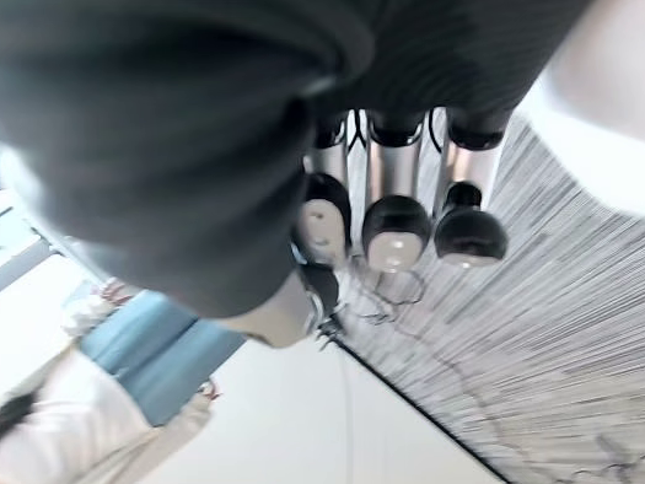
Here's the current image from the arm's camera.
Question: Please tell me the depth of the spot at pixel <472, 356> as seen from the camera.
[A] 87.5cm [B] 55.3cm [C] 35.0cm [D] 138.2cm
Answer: D

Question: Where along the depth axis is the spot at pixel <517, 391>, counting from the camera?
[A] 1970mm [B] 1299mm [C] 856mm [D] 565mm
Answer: B

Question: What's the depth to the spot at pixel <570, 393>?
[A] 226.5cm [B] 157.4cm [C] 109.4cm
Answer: C

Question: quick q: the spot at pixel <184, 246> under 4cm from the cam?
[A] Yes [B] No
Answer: B

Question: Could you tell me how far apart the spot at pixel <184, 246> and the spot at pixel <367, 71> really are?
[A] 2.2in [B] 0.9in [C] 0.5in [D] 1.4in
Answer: A

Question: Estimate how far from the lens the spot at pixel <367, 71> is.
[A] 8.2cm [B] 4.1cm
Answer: A

